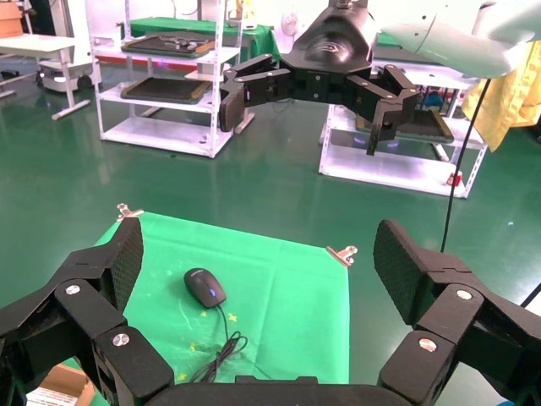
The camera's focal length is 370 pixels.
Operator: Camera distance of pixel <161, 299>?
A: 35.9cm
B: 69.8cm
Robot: B
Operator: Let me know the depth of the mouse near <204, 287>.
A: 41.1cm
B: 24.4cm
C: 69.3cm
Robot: C
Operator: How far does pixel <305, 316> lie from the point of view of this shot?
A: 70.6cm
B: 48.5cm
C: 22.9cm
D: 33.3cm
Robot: A
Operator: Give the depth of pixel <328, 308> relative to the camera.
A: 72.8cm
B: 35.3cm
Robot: A
